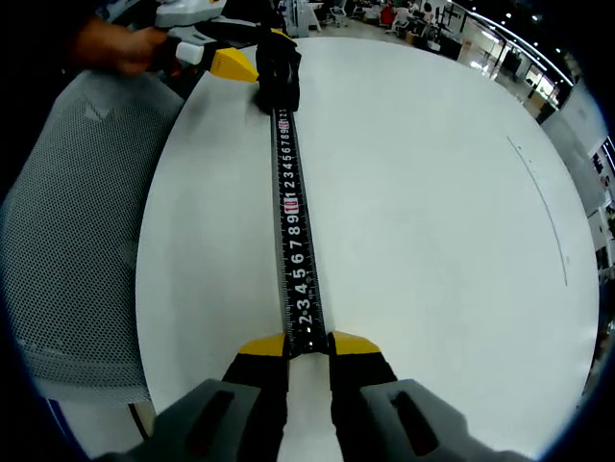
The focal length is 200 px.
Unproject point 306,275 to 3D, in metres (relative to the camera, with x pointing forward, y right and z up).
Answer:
(0.122, -0.002, -0.022)

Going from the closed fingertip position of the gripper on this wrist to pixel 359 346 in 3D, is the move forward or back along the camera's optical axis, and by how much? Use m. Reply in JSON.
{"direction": "back", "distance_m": 0.036}

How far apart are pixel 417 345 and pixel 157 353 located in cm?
21.4

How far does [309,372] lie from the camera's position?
117 mm

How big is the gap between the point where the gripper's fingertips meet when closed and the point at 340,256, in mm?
56

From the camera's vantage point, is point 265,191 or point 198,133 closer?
point 265,191

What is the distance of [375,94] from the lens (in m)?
0.218

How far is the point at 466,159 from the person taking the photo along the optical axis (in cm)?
17.6

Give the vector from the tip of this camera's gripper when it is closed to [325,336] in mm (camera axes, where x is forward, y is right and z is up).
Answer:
(-18, 5, 6)

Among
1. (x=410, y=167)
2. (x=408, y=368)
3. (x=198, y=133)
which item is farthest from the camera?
(x=198, y=133)

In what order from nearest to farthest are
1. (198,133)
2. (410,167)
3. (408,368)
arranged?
(408,368) → (410,167) → (198,133)

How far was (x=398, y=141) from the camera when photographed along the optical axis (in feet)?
0.600

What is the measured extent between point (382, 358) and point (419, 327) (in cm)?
6.7

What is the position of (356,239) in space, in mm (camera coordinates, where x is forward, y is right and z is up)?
(148, 34, 0)

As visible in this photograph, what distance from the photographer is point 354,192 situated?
0.530ft

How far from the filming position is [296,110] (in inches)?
7.87

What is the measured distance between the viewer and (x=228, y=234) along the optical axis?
0.504ft

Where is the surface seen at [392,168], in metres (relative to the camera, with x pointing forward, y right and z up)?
(0.170, 0.077, 0.065)

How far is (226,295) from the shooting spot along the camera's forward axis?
0.450 feet

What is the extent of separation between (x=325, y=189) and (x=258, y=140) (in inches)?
3.68

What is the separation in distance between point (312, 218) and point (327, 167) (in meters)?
0.051

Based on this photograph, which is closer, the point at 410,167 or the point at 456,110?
the point at 410,167

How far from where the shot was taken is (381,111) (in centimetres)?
20.3

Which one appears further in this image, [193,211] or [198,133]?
[198,133]

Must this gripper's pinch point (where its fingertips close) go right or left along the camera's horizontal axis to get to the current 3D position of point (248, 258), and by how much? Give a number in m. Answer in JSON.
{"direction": "left", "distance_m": 0.050}

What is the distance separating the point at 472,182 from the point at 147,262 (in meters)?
0.346

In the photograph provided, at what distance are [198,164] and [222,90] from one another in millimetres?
172
